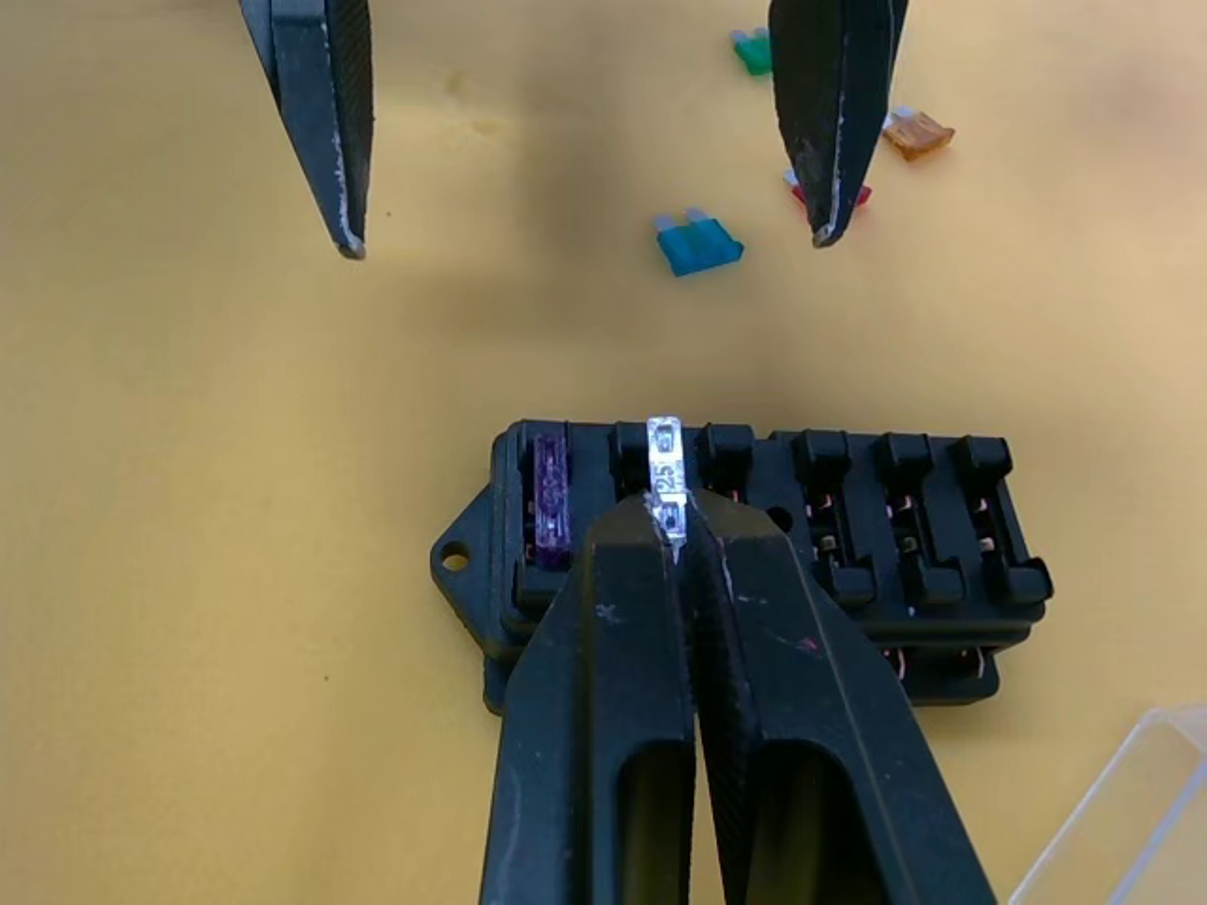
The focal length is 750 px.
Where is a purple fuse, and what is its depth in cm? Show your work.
Pixel: (551, 470)
Edges: (553, 436), (553, 568)
Span in the image = 568 - 436 = 132 px
Physical span ≈ 2.2 cm
Depth = focal length · physical span / span in the image = 750 · 2.2 / 132 = 12.5 cm
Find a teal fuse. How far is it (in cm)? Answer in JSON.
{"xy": [698, 246], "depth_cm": 18.7}
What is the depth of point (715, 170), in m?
0.21
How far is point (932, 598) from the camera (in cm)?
12.3
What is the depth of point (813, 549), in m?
0.13
